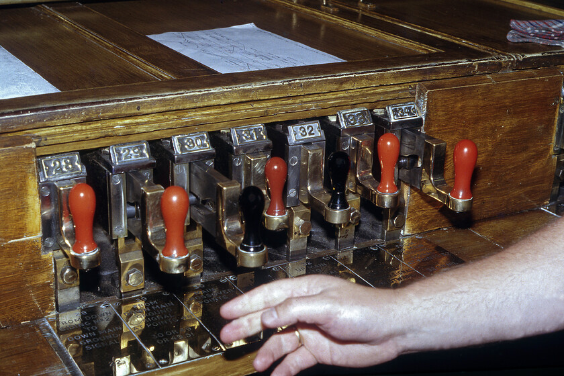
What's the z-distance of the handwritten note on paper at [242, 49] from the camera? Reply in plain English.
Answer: In camera coordinates, the handwritten note on paper at [242, 49] has a depth of 127.2 centimetres.
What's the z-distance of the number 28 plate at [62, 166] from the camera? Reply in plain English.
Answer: In camera coordinates, the number 28 plate at [62, 166] has a depth of 103.8 centimetres.
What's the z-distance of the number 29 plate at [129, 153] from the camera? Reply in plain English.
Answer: In camera coordinates, the number 29 plate at [129, 153] has a depth of 106.0 centimetres.
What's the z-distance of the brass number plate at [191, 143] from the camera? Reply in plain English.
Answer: In camera coordinates, the brass number plate at [191, 143] has a depth of 108.9 centimetres.
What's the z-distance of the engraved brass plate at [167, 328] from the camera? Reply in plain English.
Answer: In camera coordinates, the engraved brass plate at [167, 328] has a depth of 107.5 centimetres.
